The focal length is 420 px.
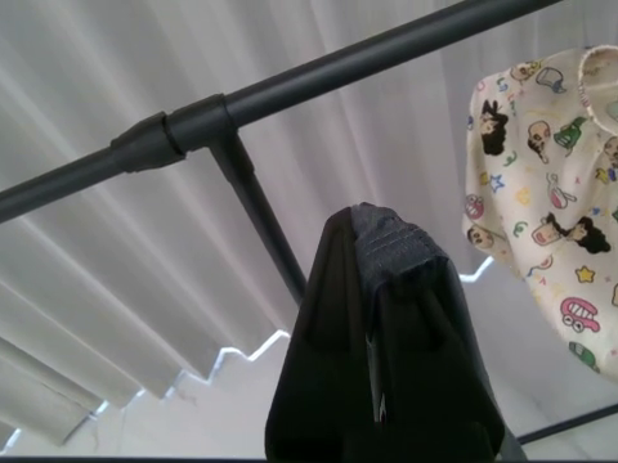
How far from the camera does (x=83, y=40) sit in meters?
0.751

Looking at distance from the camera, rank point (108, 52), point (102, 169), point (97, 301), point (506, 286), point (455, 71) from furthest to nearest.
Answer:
point (506, 286)
point (97, 301)
point (455, 71)
point (108, 52)
point (102, 169)

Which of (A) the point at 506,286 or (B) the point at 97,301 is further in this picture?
(A) the point at 506,286

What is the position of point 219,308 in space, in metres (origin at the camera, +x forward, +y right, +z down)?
(1.305, -0.273, 0.237)

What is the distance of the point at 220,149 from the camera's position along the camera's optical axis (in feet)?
0.991

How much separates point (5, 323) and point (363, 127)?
1.061 m

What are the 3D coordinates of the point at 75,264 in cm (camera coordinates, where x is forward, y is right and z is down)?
(103.0, -56.3, 8.0)

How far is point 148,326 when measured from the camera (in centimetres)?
123.3

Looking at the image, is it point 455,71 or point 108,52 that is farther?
point 455,71

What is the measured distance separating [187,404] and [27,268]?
0.681 m

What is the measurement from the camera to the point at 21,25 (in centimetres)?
71.9

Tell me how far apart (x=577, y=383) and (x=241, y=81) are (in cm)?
114.7

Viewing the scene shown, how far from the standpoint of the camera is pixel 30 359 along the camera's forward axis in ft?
4.094

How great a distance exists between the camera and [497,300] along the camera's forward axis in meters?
1.326

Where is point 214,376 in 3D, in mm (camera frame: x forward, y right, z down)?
(1447, -322, 497)

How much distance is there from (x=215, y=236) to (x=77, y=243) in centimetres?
31.9

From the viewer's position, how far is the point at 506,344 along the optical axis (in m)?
1.233

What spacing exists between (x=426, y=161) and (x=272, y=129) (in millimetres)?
433

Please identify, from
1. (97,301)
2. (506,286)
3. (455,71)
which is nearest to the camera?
(455,71)

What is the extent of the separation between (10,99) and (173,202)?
363 mm

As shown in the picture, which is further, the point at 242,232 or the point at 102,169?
the point at 242,232

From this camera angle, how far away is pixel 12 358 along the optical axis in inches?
48.44

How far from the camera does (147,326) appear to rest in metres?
1.230
